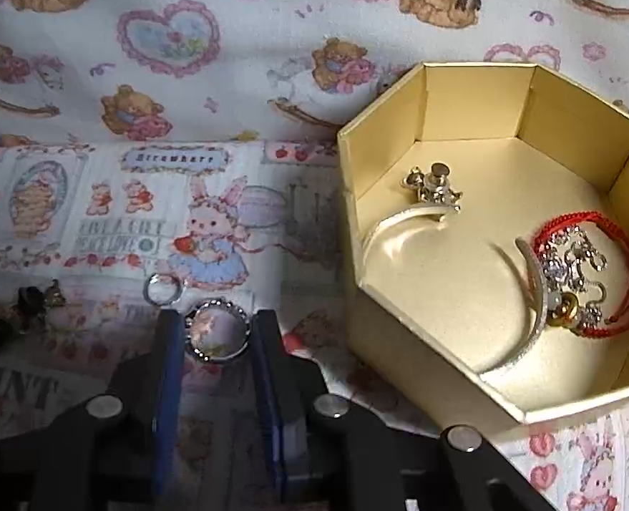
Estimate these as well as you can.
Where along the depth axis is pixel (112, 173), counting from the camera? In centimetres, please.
16.0 centimetres
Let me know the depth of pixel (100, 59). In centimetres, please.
13.4 centimetres
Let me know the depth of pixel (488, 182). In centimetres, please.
16.2 centimetres
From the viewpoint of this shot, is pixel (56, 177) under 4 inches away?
no
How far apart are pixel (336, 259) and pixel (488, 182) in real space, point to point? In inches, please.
2.7 inches
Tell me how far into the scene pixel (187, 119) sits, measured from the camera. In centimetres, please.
16.3 centimetres
